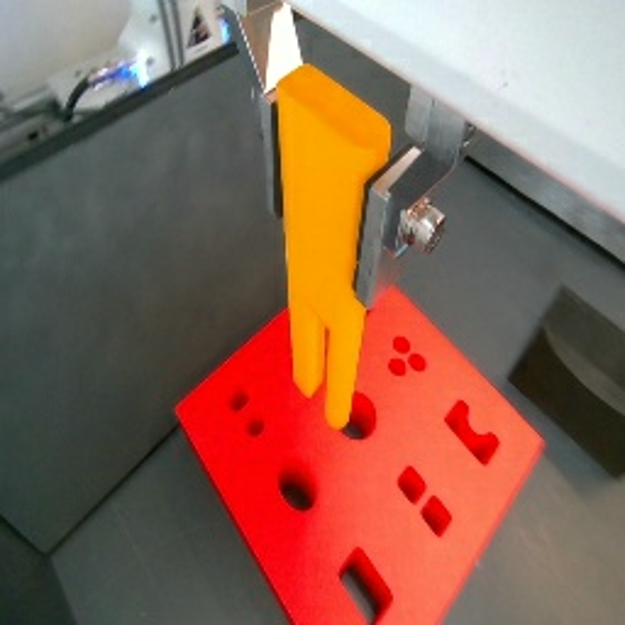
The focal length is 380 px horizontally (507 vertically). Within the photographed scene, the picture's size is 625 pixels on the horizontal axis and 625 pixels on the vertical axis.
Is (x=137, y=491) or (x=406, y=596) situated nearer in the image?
(x=406, y=596)

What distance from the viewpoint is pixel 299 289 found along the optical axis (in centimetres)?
18.0

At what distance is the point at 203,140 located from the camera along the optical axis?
0.38 meters

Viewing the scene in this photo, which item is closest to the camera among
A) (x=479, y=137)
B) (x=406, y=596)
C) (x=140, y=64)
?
(x=406, y=596)

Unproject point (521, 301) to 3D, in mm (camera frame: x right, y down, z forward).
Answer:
(264, -12, 465)

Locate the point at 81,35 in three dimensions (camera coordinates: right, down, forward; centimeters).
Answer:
(-40.2, -37.8, 68.2)

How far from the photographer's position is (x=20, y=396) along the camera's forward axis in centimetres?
30.1

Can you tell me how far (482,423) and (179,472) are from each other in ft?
0.91

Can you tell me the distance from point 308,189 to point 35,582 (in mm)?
320

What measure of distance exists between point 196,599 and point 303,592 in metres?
0.10

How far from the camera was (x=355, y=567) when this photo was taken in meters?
0.31

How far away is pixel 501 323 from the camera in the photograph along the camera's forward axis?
1.473 feet

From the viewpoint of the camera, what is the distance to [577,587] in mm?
323

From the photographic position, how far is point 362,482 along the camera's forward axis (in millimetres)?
308

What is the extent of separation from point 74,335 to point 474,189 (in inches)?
20.79

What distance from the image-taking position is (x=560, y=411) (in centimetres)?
38.1

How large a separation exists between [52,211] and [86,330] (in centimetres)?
7.8

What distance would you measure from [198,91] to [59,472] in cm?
28.8

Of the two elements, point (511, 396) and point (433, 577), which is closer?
point (433, 577)

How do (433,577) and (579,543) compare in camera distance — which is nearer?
(433,577)

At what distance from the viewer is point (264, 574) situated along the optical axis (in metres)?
0.29

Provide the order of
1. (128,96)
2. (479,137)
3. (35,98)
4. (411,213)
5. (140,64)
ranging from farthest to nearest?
(35,98) → (479,137) → (140,64) → (128,96) → (411,213)

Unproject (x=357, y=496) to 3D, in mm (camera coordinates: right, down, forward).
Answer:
(42, 108, 303)
